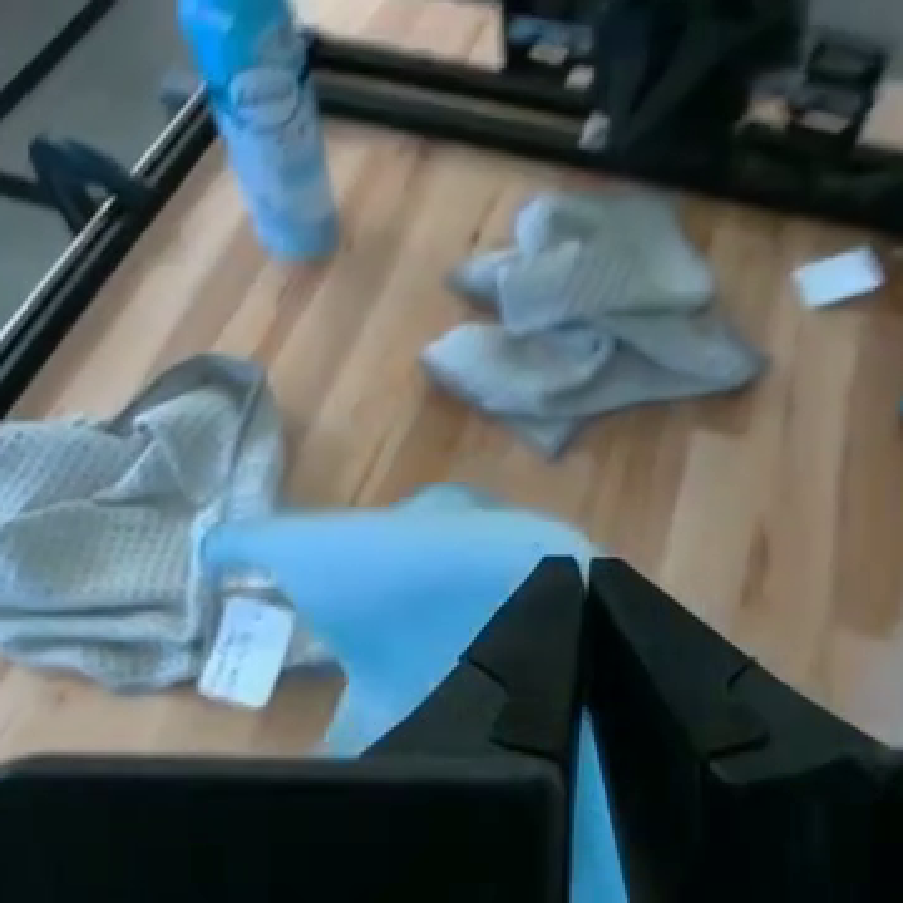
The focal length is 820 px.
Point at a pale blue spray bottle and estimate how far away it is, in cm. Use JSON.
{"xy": [294, 214], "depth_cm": 53.6}
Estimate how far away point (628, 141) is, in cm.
34.9
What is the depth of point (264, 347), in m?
0.53
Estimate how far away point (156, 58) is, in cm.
212.9
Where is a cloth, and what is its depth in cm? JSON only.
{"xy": [605, 339], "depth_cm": 48.3}
